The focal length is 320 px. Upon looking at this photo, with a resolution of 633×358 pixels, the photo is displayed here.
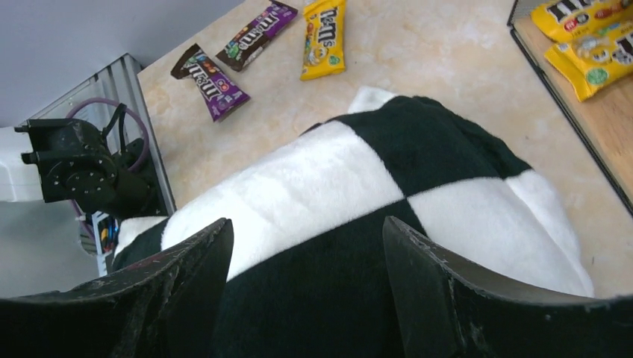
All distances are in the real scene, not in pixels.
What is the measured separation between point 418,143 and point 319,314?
0.13 meters

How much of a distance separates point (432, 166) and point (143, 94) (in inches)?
20.19

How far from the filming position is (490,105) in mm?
358

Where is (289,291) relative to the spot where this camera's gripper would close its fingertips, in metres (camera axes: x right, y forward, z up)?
(-0.010, 0.020, -0.038)

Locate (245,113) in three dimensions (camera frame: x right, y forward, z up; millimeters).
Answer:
(-102, 459, 96)

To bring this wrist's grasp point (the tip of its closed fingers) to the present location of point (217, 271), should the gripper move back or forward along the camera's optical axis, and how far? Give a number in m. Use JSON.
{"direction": "back", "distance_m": 0.025}

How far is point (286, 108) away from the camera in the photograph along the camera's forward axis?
1.444 ft

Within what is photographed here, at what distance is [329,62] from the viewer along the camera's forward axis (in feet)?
1.39

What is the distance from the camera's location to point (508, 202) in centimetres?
20.7

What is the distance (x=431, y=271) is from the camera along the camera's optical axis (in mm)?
90

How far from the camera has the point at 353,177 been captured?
206mm

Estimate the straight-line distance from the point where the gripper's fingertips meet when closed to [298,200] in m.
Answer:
0.06

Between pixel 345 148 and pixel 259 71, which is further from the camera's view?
pixel 259 71

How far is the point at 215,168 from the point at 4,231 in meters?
0.39

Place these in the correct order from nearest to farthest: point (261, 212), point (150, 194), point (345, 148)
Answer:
point (261, 212)
point (345, 148)
point (150, 194)

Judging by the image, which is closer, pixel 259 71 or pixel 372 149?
pixel 372 149

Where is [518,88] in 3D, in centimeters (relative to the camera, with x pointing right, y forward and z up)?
(22.4, 35.6, 10.3)

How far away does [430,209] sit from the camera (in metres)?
0.19

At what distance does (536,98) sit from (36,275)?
2.290 feet

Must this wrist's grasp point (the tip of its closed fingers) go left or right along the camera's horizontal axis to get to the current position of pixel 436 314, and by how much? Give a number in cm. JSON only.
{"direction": "right", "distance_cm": 3.6}

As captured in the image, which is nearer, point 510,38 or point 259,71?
point 510,38

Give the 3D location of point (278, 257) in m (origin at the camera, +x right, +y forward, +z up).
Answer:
(-0.021, 0.181, -0.043)

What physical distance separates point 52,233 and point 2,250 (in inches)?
3.79

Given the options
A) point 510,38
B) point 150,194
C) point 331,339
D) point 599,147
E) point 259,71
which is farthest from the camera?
point 259,71

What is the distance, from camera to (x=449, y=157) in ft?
0.71

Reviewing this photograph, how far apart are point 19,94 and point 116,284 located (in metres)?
0.71

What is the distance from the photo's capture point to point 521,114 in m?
0.34
